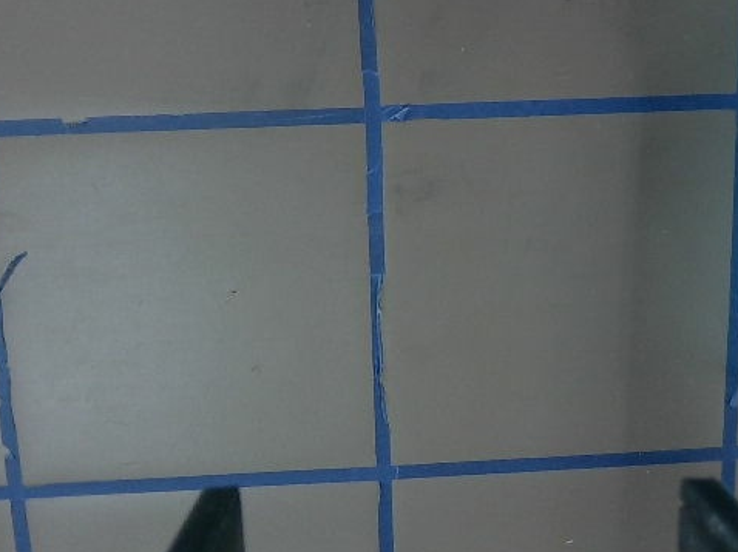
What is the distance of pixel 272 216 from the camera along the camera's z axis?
0.459 meters

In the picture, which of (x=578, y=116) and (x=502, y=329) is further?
(x=502, y=329)

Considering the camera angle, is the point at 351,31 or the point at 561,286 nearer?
the point at 351,31

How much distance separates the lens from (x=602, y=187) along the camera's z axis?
0.454m

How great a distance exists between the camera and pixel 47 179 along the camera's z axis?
0.455 metres

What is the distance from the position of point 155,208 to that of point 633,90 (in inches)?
12.25

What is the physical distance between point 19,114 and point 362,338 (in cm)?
25.4

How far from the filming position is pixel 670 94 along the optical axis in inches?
17.37

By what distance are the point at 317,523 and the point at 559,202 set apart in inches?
10.70

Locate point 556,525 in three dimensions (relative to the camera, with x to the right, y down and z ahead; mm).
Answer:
(131, 173, 503)

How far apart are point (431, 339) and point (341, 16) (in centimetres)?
21.4

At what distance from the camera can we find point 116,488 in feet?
1.633

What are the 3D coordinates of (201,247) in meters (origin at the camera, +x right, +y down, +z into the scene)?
(-0.106, -0.018, 0.463)

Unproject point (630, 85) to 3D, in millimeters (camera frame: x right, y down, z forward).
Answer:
(165, -120, 440)

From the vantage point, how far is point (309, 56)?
0.437 metres

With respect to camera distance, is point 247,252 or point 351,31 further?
point 247,252

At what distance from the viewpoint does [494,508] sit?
19.71 inches

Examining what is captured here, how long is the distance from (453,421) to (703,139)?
0.246 metres

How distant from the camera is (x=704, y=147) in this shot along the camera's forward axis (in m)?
0.448

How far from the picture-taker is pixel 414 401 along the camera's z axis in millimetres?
484
